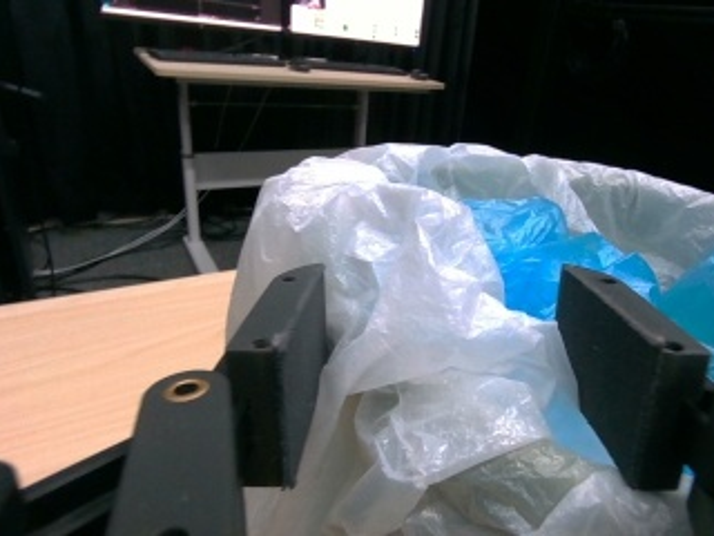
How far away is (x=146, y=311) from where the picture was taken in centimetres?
46.4

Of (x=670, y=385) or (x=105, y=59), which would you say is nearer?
(x=670, y=385)

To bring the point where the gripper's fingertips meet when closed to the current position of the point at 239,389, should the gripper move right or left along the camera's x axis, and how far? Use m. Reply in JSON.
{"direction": "left", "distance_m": 0.037}

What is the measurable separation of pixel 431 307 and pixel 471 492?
3.6 centimetres

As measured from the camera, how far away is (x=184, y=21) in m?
1.78

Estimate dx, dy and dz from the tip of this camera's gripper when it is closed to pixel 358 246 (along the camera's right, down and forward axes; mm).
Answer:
(-19, -13, 8)

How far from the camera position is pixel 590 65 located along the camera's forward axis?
151.9 centimetres

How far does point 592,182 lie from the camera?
9.51 inches

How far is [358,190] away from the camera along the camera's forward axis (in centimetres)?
14.4

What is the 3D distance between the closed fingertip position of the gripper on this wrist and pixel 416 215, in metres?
0.03

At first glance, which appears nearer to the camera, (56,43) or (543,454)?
(543,454)

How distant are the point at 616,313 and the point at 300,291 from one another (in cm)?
5.6

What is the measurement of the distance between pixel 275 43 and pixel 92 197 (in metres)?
1.01

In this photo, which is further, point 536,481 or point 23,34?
point 23,34

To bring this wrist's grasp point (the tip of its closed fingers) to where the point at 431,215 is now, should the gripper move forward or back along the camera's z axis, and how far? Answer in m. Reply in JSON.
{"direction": "forward", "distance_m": 0.027}

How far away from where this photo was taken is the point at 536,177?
0.23 m

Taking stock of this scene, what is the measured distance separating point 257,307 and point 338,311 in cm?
2.2

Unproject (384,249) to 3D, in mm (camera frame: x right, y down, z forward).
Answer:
(7, -5, 124)

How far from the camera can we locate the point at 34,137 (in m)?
1.97

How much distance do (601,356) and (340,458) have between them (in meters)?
0.05

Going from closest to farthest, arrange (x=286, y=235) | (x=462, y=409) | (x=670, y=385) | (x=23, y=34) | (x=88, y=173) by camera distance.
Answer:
1. (x=670, y=385)
2. (x=462, y=409)
3. (x=286, y=235)
4. (x=23, y=34)
5. (x=88, y=173)

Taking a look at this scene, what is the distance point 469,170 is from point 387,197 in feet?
0.33

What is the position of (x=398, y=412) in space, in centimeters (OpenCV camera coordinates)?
(0.8, 2.7, 9.2)

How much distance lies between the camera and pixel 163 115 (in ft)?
6.92

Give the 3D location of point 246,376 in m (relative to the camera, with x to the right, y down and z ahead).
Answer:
(-0.016, 0.016, 0.072)

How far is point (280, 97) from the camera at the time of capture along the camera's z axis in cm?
206.3

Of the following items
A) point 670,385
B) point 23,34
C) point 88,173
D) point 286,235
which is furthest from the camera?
point 88,173
